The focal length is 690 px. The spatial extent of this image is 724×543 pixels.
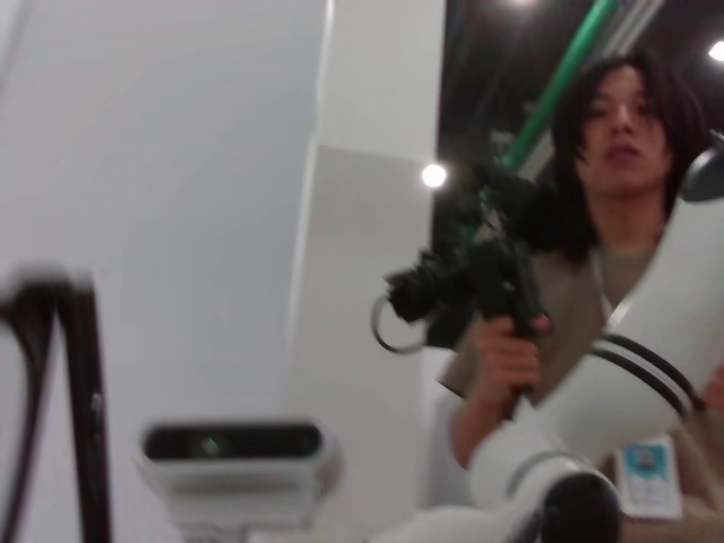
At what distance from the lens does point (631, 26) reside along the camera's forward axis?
2.919m

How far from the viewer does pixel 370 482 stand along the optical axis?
183.4 centimetres

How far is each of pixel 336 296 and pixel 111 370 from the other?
4.199ft

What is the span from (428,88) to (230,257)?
1.600m

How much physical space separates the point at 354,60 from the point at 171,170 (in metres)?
1.550

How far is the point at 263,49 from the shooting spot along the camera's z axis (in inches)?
37.03

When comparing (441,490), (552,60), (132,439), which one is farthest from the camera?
(552,60)

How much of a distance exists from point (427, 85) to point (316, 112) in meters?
1.436

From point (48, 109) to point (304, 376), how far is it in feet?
3.927

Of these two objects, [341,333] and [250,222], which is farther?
[341,333]

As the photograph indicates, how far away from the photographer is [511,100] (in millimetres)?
4825

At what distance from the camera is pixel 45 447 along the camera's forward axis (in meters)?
0.732

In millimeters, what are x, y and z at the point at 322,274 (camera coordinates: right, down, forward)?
(-94, -1, 2048)

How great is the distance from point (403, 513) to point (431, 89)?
1317 mm

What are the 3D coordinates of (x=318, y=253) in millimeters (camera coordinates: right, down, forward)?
(-109, -62, 2068)

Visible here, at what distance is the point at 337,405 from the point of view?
1.911m

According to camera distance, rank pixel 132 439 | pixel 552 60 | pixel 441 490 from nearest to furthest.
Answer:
pixel 132 439
pixel 441 490
pixel 552 60

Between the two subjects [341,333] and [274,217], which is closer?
[274,217]

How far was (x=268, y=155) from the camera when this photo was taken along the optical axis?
88.6 centimetres

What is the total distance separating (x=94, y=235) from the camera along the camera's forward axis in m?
0.817

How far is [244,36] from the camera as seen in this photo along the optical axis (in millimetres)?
943

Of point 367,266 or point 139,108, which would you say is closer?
point 139,108

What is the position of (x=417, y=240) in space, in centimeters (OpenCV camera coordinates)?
(19.5, -10.5, 211.3)
